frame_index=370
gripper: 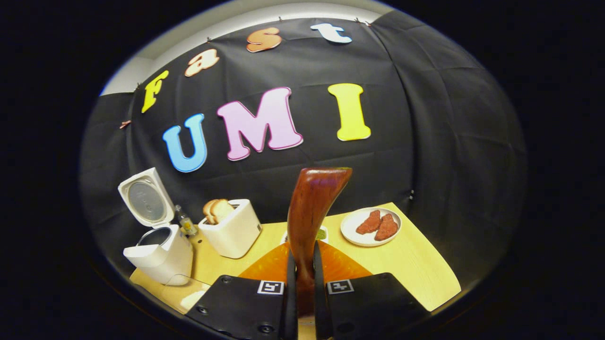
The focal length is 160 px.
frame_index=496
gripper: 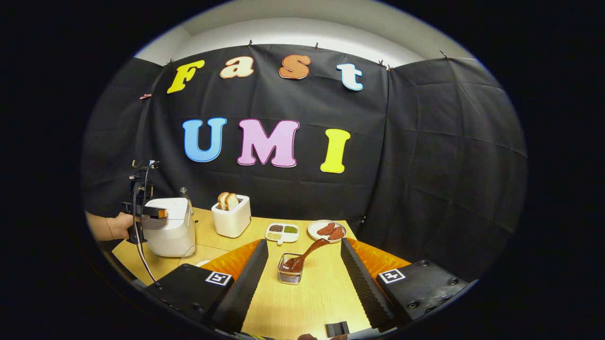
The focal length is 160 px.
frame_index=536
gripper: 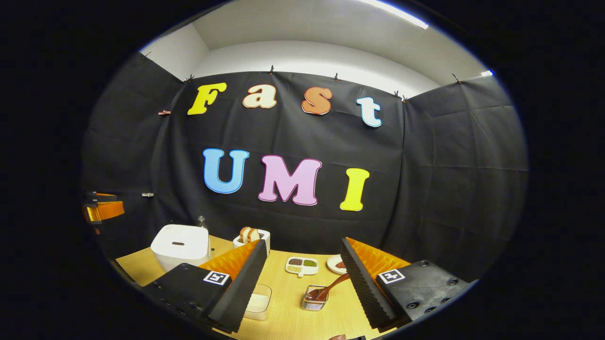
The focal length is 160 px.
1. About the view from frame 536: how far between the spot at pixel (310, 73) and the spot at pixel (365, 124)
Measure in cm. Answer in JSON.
{"answer_cm": 73.9}
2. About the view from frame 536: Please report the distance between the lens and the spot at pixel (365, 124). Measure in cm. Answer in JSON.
{"answer_cm": 93.0}
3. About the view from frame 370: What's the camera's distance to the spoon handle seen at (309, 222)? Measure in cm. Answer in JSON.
{"answer_cm": 8.1}
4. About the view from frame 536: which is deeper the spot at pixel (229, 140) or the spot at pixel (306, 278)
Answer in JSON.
{"answer": "spot at pixel (229, 140)"}
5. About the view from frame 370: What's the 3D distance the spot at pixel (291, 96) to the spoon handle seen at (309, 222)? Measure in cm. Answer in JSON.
{"answer_cm": 63.2}
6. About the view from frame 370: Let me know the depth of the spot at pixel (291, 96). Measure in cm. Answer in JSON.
{"answer_cm": 56.7}
